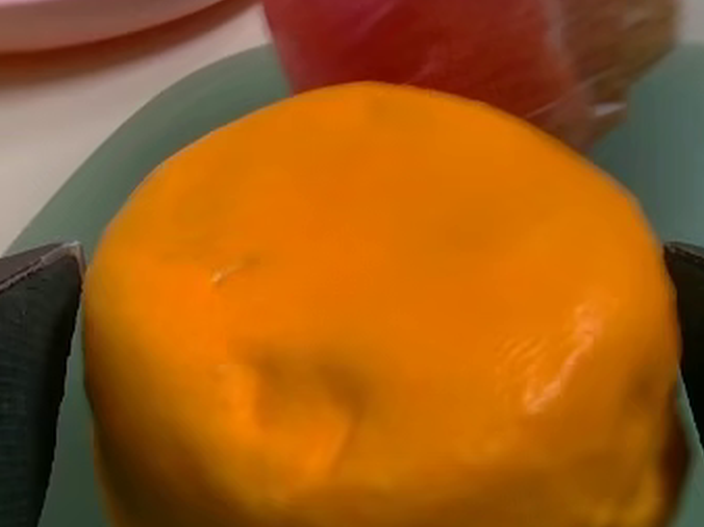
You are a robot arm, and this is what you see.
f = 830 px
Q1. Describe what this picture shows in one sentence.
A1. A close-up of a shiny orange, fruit-like object between two dark gripper fingers, above a green surface with a reddish object behind it.

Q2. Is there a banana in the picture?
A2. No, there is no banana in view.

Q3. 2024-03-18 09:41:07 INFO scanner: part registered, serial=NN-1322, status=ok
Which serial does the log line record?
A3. NN-1322

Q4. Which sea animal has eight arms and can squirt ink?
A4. An octopus

Q5. distance from camera to the spot seen at (390, 386)? Use centimeters. Tell me briefly.
A5. Its depth is about 6.8 cm.

Q6. How far off is the spot seen at (390, 386) from the spot at pixel (407, 140)? Use centimeters. Tell me briefly.
A6. It's about 3.1 cm.

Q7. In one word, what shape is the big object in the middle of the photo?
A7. Round

